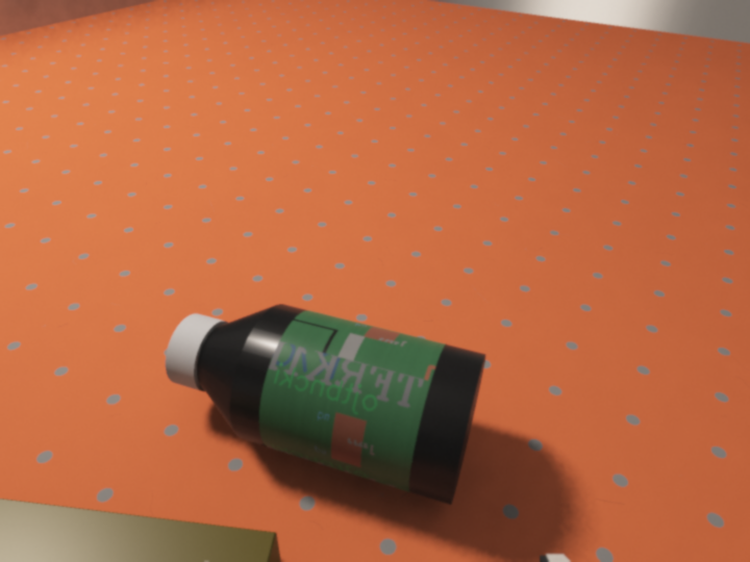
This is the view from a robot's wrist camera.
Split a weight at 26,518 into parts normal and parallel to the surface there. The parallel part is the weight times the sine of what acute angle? About 0°
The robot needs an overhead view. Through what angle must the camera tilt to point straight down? About 53°
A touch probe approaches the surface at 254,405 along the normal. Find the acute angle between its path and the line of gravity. About 66°
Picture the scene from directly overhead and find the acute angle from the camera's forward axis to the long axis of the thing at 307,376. About 72°
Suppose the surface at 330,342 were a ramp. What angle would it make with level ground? About 5°
